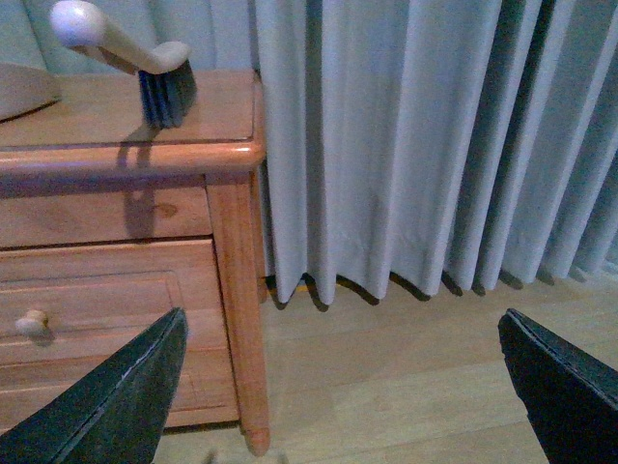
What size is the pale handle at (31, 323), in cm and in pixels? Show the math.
True size ≈ 2.7 cm
Edges: (31, 310), (31, 336)
Size in pixels = 336 − 310 = 26 px
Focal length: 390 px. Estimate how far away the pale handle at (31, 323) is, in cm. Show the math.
Depth = focal length × true size / size in pixels = 390 × 2.7 / 26 = 40.5 cm
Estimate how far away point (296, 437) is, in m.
0.649
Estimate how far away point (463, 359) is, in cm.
80.2
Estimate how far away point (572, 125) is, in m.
0.726
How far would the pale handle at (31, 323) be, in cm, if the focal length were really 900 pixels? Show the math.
Depth = focal length × true size / size in pixels = 900 × 2.7 / 26 = 93.5 cm
